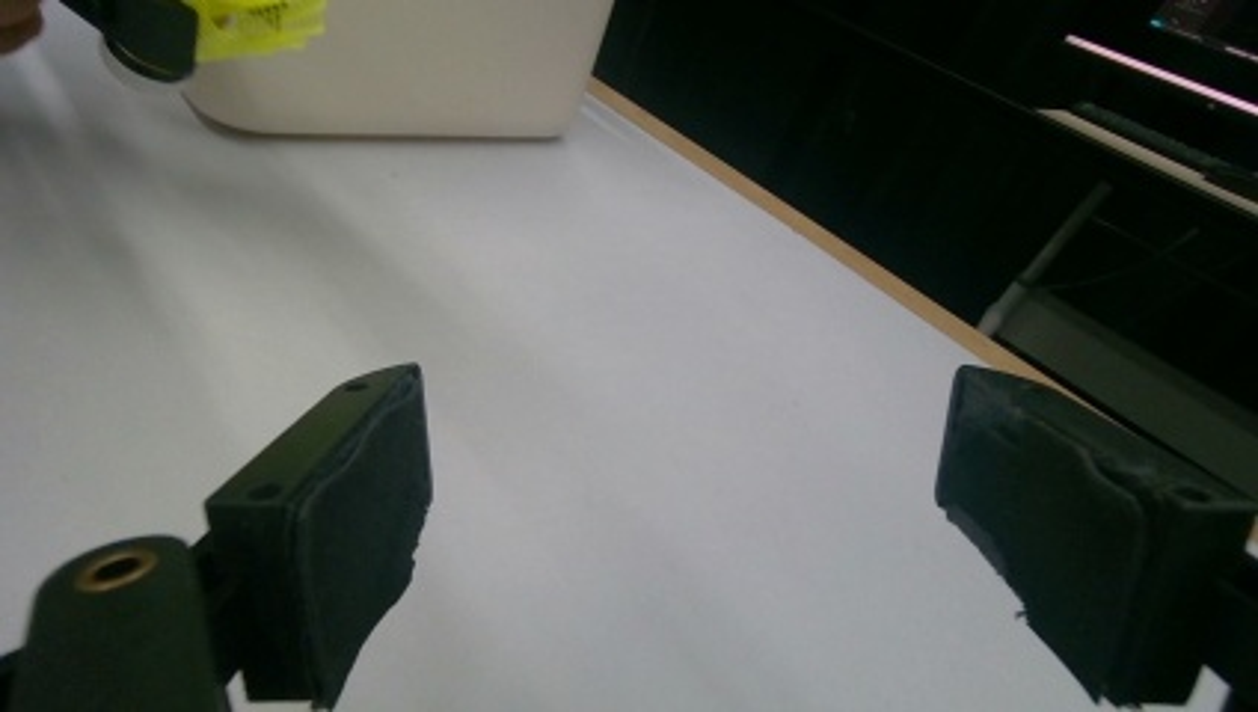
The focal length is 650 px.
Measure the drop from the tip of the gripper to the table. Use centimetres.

10.4 cm

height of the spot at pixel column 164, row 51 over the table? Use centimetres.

8.6 cm

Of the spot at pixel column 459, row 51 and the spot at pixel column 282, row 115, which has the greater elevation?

The spot at pixel column 459, row 51

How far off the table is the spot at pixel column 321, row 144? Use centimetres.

0.0 cm

